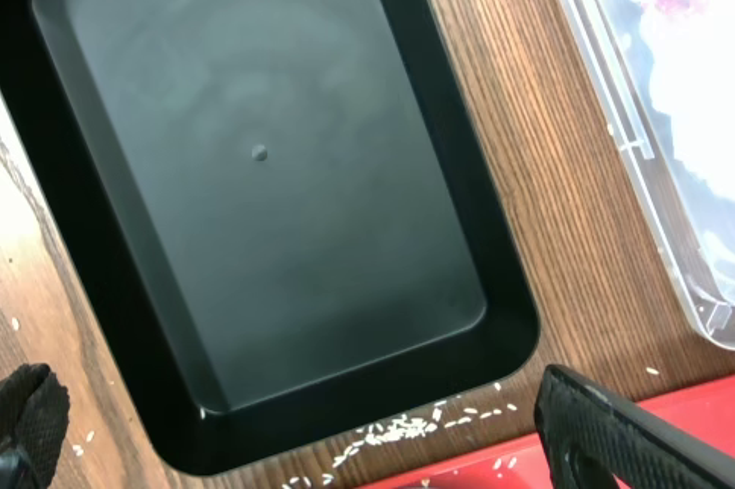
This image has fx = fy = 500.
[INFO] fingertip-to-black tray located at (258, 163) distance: 0.17m
